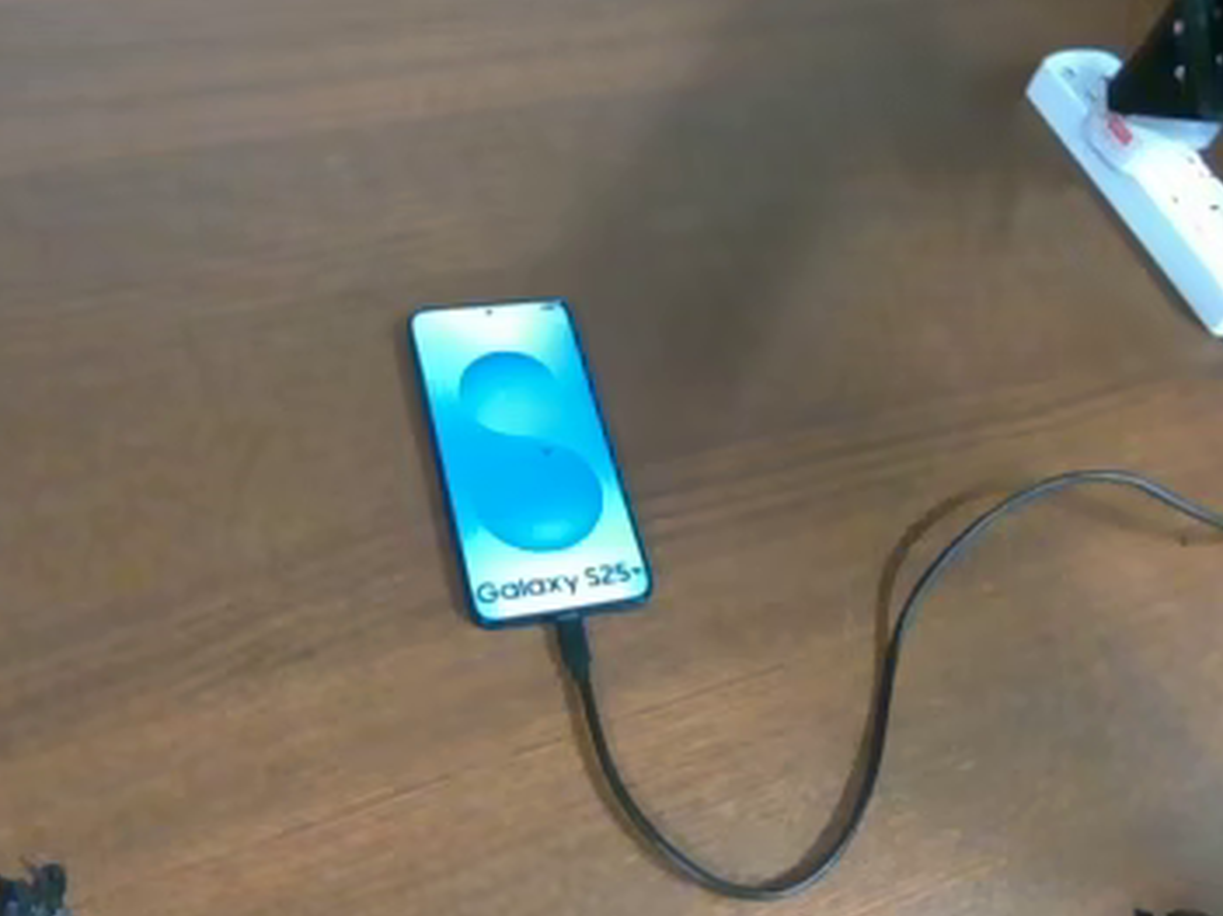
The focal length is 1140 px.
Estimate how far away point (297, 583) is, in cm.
44.3
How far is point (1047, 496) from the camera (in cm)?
54.5
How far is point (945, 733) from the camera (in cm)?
47.1
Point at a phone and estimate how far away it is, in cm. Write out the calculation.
Location: (552, 555)
Endpoints: (443, 476), (607, 441)
Apparent size = sqrt((607 - 443)^2 + (476 - 441)^2) = 168 px
Real size: about 7.3 cm
Distance from the camera = focal length * real size / apparent size = 1140 * 7.3 / 168 = 49.5 cm
